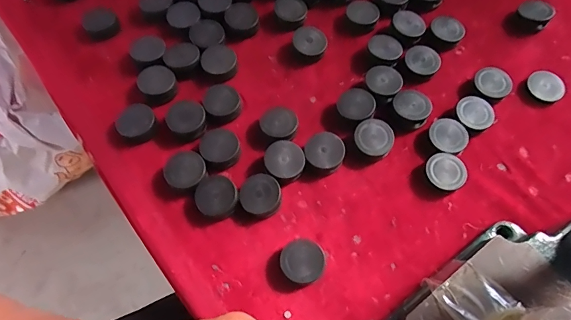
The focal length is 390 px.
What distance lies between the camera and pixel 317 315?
0.946 ft

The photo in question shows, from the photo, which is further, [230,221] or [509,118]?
[509,118]

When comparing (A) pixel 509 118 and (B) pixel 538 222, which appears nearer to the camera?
(B) pixel 538 222

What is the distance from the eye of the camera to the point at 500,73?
14.14 inches

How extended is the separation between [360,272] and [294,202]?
75 millimetres

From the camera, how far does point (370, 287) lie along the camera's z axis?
297mm

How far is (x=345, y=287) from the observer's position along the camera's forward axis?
0.975 ft

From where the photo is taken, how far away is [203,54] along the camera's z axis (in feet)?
1.200

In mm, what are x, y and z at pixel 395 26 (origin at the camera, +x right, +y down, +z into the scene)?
(106, -129, 378)

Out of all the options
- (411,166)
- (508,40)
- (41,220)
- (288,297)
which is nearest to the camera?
(288,297)

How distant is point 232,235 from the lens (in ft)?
1.025

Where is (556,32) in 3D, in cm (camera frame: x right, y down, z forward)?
(27.2, -12.9, 39.4)

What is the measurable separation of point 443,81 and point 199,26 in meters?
0.241

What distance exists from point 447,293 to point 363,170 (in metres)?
0.116

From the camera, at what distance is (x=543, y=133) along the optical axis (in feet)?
1.147

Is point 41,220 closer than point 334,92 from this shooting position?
No

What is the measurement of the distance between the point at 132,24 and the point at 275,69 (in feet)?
0.498

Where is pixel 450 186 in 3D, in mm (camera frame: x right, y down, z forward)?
(133, 22, 317)

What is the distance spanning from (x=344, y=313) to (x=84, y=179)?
3.057 ft

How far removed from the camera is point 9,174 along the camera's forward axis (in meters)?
0.807

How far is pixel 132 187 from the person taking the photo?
1.082 feet

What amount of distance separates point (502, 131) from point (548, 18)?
0.454ft

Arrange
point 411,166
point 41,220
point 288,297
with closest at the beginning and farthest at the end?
point 288,297, point 411,166, point 41,220
